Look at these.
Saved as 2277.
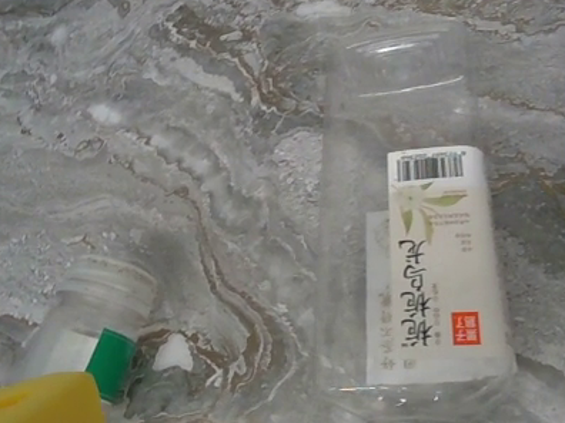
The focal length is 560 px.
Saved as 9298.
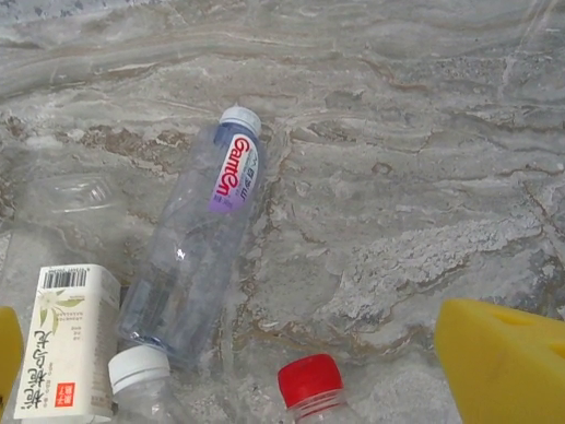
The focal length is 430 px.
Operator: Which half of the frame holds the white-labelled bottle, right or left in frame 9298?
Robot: Left
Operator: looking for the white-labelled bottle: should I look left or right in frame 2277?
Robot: Right
